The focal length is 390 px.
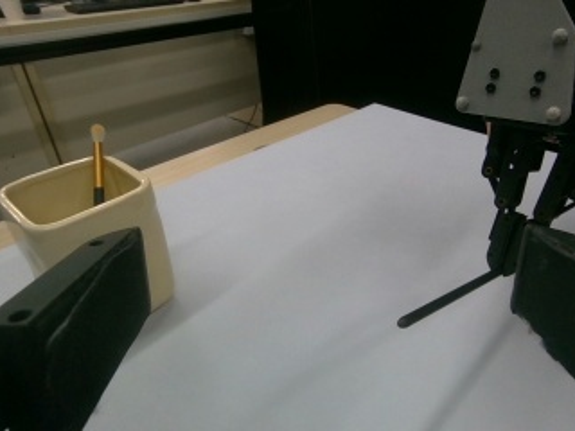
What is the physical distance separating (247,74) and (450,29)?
105.6 cm

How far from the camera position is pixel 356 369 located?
27.0cm

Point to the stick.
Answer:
[446,300]

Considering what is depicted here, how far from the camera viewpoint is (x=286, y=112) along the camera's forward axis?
1621 millimetres

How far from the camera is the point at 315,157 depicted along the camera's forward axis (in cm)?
54.6

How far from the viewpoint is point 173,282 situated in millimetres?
319

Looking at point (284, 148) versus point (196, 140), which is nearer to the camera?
point (284, 148)

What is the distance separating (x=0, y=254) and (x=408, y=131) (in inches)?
21.77

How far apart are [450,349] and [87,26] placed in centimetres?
142.9

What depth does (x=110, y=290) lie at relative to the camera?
7.5 cm

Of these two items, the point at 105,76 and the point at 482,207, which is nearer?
the point at 482,207

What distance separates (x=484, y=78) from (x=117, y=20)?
1459 millimetres

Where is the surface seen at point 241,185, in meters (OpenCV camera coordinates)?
(-0.056, -0.037, 0.483)

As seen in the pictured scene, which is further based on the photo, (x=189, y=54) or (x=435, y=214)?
(x=189, y=54)

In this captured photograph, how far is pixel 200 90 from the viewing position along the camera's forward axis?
1.737m

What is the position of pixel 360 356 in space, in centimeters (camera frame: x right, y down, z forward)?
(5.2, 10.1, 27.9)

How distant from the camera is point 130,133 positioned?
5.203 ft

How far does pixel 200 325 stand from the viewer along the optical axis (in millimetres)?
304
